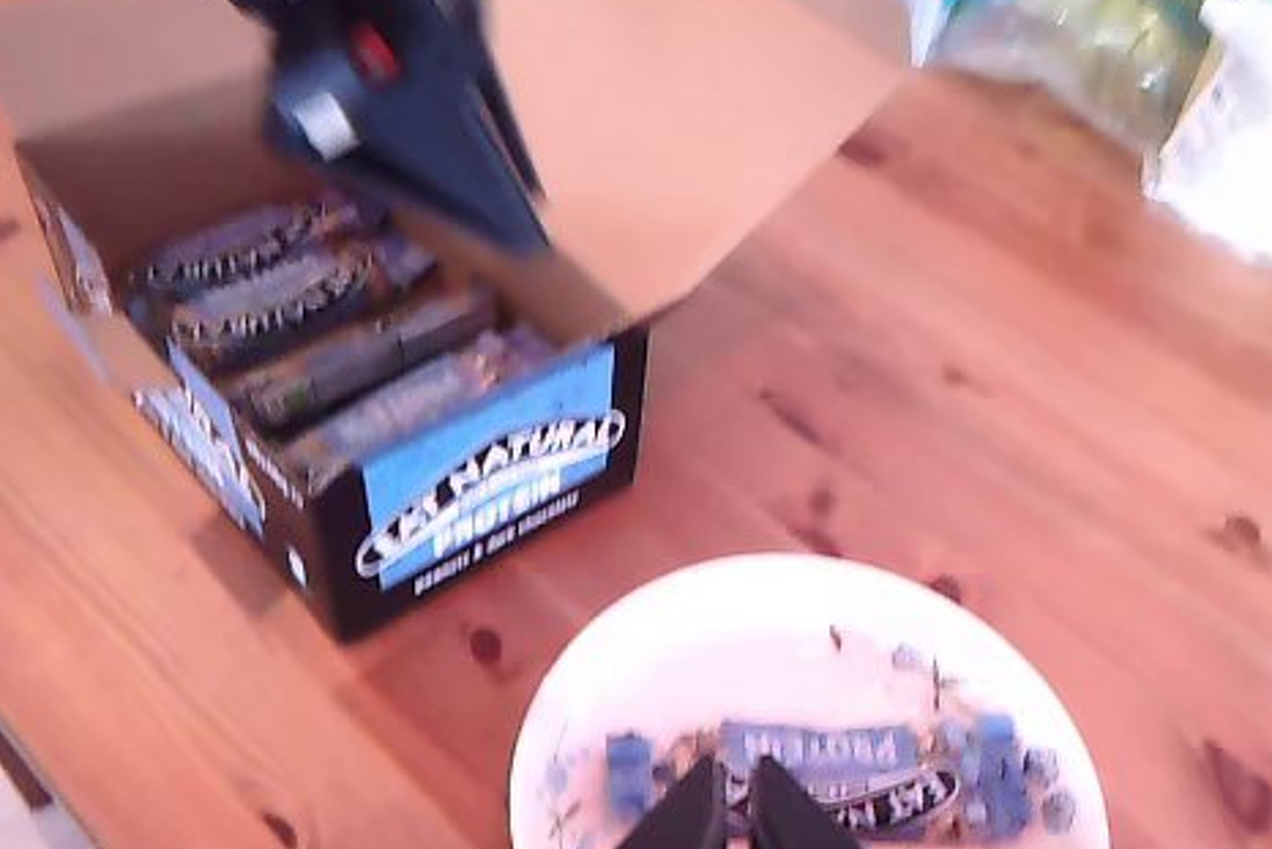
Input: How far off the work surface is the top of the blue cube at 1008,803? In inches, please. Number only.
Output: 1.3
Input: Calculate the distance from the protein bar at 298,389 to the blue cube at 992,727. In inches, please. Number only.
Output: 12.0
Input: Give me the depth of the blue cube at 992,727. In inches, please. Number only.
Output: 17.1
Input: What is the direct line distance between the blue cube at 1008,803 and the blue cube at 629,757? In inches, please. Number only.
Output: 5.0
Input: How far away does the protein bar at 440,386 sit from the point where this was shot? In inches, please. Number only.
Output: 19.5
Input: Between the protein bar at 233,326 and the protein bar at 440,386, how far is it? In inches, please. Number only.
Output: 4.3
